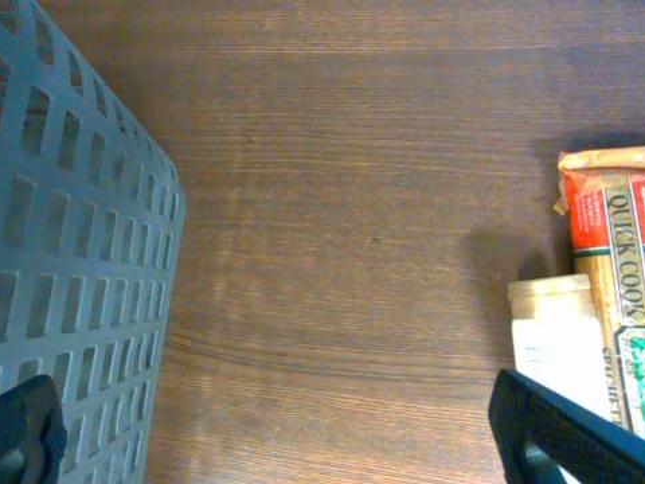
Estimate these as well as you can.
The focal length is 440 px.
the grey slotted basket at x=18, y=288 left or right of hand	left
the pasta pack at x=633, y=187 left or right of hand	right
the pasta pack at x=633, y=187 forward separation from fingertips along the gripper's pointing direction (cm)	20.6
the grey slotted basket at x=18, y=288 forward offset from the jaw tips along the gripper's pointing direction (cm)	7.4
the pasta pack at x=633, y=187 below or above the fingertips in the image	above
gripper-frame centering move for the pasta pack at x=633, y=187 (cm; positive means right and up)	[23.8, -2.2]
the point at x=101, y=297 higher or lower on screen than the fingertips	higher
